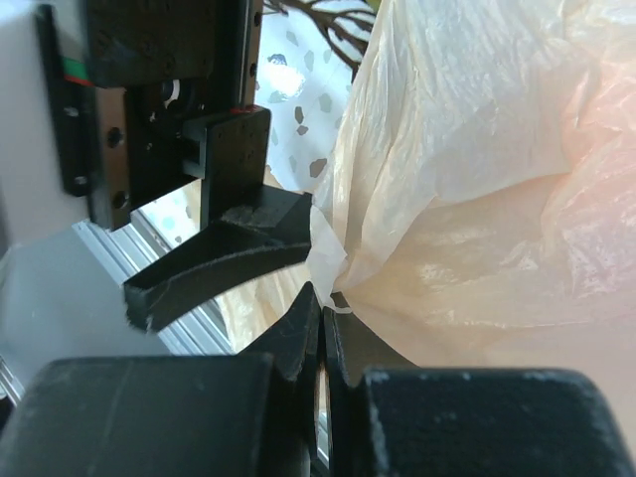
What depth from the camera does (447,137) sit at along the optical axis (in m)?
0.204

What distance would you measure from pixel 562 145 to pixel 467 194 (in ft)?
0.210

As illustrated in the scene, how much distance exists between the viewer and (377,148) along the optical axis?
191mm

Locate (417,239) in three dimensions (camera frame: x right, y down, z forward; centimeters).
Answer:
(5.5, -0.3, 23.4)

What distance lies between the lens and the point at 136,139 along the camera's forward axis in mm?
133

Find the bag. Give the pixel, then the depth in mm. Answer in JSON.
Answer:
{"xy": [477, 150], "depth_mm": 212}

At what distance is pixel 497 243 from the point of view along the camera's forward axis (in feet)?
0.796

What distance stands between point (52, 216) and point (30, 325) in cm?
68.4

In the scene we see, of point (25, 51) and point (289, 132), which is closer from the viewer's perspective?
point (25, 51)

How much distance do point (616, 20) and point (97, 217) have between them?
0.840 ft

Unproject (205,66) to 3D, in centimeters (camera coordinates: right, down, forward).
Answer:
(-4.2, -6.3, 13.6)

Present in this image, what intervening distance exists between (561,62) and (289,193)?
16.2 centimetres

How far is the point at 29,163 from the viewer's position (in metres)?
0.105

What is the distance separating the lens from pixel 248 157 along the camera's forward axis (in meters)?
0.184

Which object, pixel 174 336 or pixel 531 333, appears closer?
pixel 531 333

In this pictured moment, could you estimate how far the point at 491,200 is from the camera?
0.235 meters

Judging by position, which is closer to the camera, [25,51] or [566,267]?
[25,51]

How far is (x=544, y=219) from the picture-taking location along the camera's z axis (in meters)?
0.240
